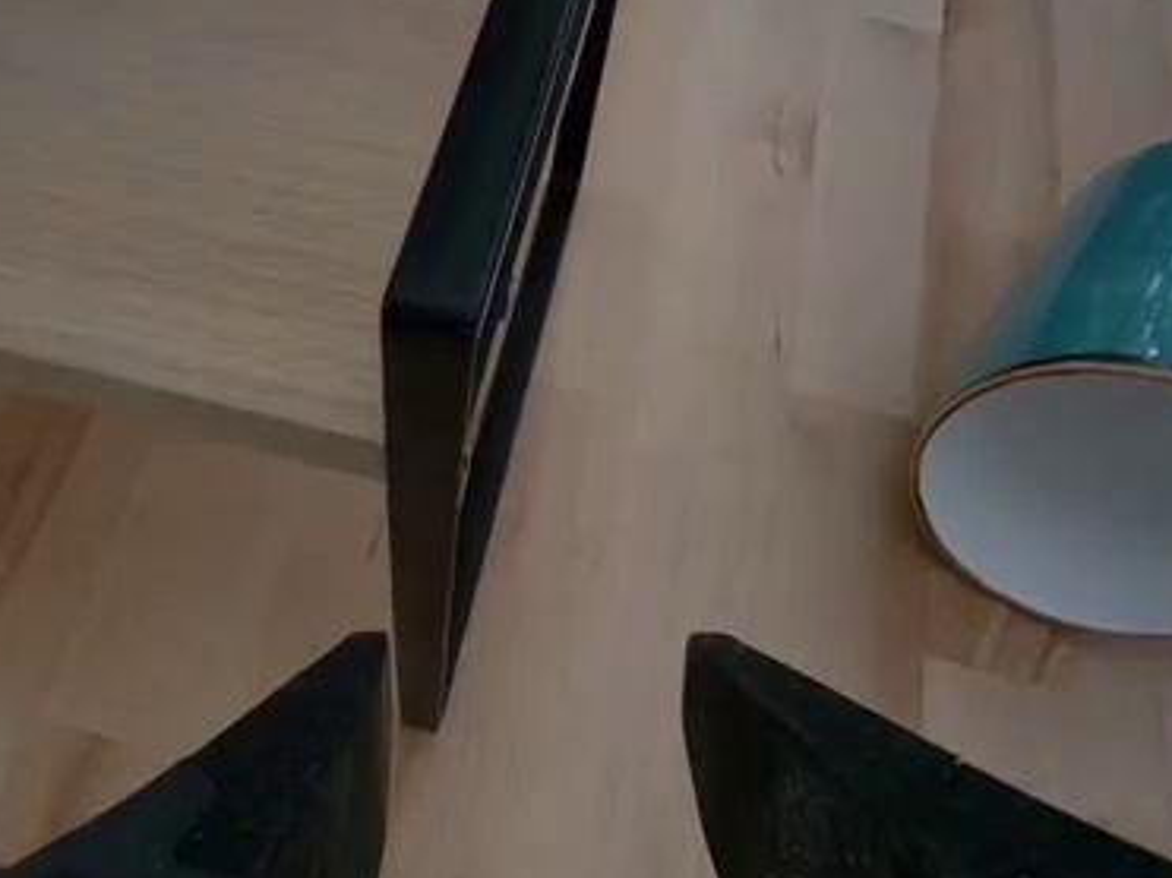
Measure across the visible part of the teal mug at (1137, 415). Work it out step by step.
True span ~ 14.2 cm
Edge pixels: (1123, 633), (1155, 145)
Span in the image = sqrt((1155 - 1123)**2 + (633 - 145)**2) = 489 px
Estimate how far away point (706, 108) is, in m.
0.380
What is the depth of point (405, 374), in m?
0.119
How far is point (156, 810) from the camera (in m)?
0.067
